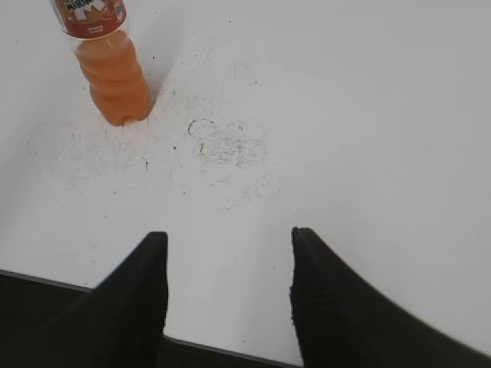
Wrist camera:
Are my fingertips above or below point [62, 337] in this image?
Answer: above
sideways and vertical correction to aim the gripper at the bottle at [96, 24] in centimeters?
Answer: left by 10.0 cm and up by 5.4 cm
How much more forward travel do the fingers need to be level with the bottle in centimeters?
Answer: 24.0 cm
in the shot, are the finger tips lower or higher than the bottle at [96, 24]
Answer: lower
